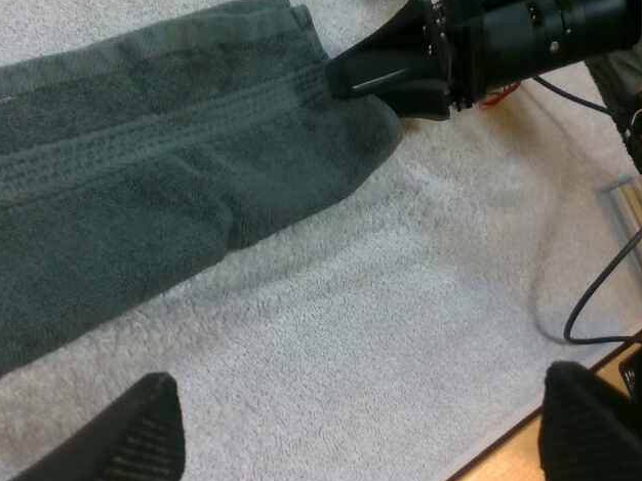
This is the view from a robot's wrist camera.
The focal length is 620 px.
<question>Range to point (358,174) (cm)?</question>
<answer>41.0 centimeters, roughly.</answer>
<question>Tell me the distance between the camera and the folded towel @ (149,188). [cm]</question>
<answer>It's about 33.7 centimeters away.</answer>
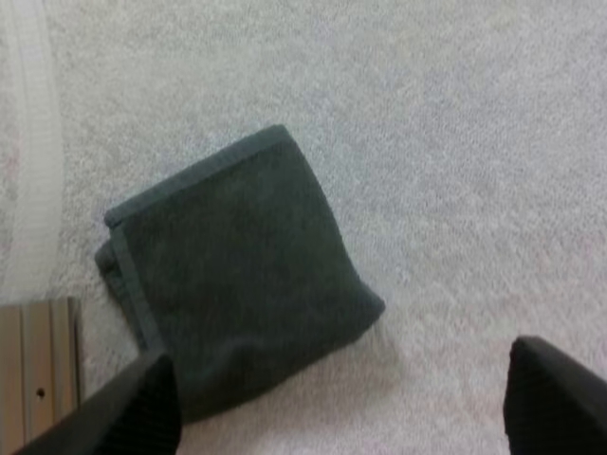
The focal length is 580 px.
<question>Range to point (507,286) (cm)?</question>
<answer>36.5 centimeters, roughly.</answer>
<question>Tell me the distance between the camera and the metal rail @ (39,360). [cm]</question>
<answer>It's about 36.6 centimeters away.</answer>
